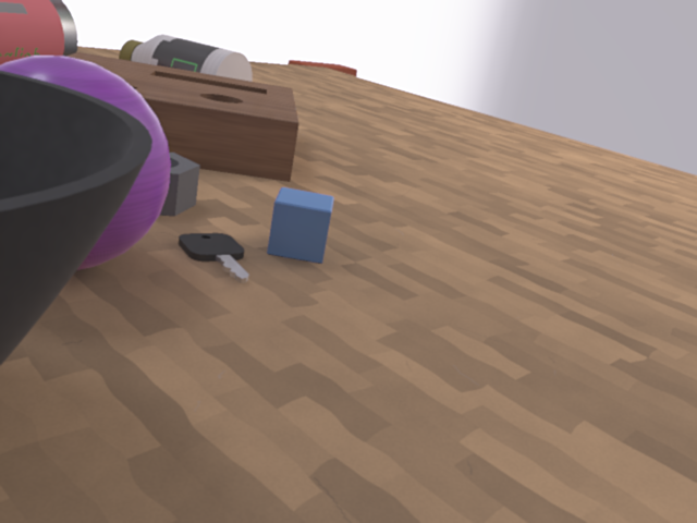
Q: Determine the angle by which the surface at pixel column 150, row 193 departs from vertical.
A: 0 deg
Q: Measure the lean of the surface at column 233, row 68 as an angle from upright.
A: 0 deg
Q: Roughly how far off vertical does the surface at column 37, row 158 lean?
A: 27 deg
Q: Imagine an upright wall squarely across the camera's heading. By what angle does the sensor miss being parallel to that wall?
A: 21 deg
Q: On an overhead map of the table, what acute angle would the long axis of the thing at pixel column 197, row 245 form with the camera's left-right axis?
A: 59 deg
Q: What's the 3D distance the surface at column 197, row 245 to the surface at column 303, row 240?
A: 4.4 cm
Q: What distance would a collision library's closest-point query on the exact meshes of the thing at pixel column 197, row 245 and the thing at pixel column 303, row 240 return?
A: 1.1 cm
